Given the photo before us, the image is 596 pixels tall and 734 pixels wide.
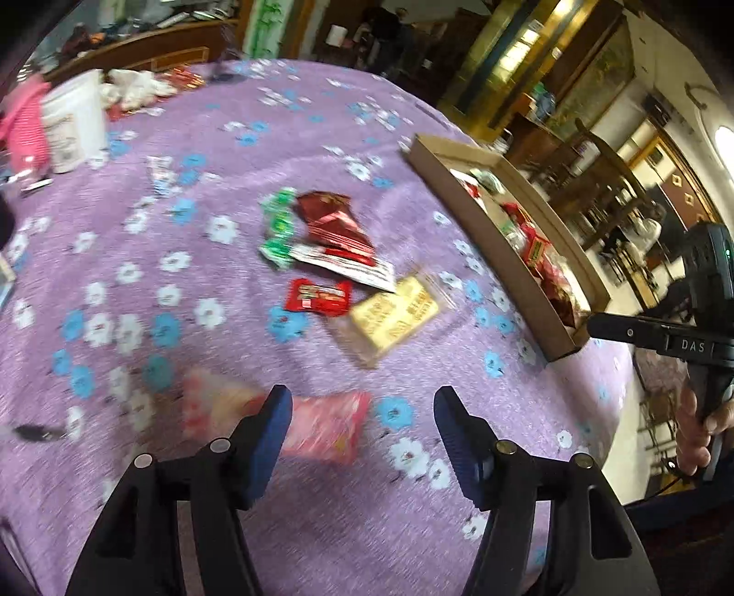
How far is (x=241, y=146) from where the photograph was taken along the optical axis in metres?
0.234

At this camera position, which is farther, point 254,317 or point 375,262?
point 375,262

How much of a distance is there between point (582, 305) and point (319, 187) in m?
0.349

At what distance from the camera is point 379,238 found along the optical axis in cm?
23.1

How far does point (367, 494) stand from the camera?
134mm

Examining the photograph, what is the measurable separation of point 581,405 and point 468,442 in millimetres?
253

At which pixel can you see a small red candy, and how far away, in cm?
(319, 296), 17.8 cm

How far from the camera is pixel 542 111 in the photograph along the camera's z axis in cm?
159.5

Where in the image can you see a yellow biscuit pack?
[394, 314]

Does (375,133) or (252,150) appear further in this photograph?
(375,133)

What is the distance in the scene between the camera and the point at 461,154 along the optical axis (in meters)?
0.351

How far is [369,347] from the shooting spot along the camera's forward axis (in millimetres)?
174

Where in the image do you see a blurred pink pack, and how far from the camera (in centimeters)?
(316, 429), 14.2 centimeters

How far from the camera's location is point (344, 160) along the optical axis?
0.274m

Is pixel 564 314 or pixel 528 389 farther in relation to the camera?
pixel 564 314

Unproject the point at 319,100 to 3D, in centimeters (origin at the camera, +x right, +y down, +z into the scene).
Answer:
(-6.9, -34.7, 35.3)

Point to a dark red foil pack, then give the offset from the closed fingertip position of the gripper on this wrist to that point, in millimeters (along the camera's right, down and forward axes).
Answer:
(330,220), offset (-22, -101, 55)

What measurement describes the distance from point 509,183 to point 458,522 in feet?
1.564

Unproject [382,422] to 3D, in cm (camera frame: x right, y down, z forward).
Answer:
(1.2, 6.3, 15.9)

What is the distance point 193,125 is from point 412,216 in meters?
0.280

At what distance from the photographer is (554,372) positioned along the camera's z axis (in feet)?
0.757
